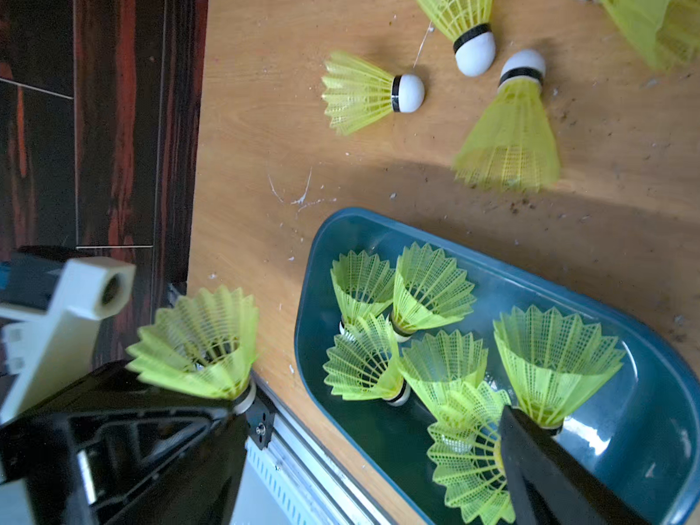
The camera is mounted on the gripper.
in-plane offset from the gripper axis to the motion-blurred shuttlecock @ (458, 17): 2.5 inches to the right, 5.4 inches up.
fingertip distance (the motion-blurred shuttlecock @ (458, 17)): 9.7 inches.
